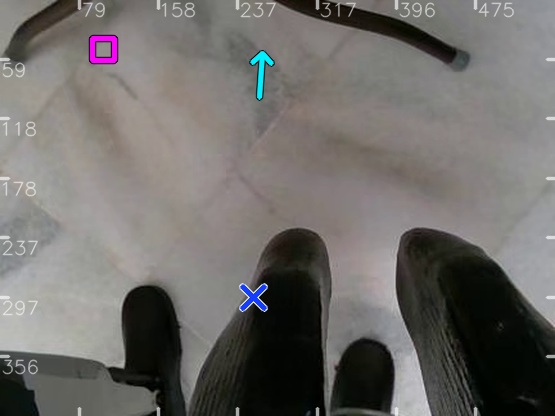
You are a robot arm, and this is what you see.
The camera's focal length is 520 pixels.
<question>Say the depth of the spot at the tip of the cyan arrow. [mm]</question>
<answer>717 mm.</answer>
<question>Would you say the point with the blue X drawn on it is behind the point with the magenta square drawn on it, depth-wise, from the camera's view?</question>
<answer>Nope.</answer>
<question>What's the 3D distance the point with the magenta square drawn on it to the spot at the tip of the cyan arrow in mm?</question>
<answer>232 mm.</answer>
